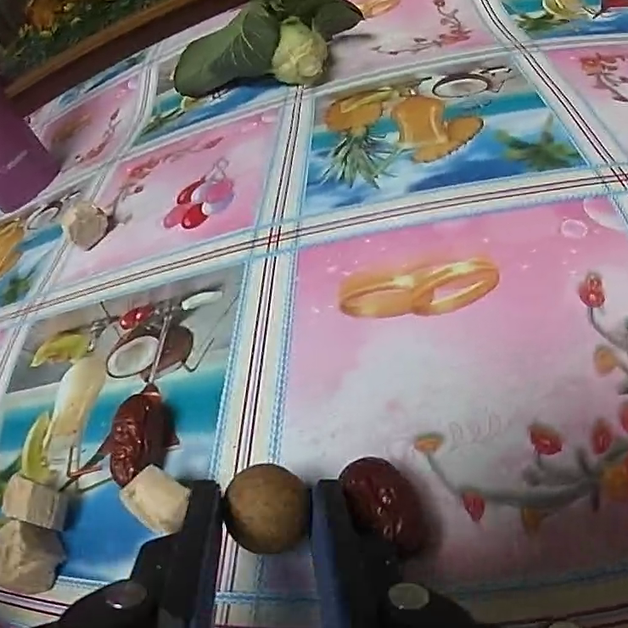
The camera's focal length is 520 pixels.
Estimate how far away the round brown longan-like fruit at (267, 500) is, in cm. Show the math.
True span ≈ 2.1 cm
Opposite edges: (267, 463), (267, 554)
Span in pixels = 554 − 463 = 91 px
Distance from the camera = focal length × true span / span in pixels = 520 × 2.1 / 91 = 12.0 cm
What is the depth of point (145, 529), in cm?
15.1
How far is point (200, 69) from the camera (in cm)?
33.1
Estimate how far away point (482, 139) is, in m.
0.199
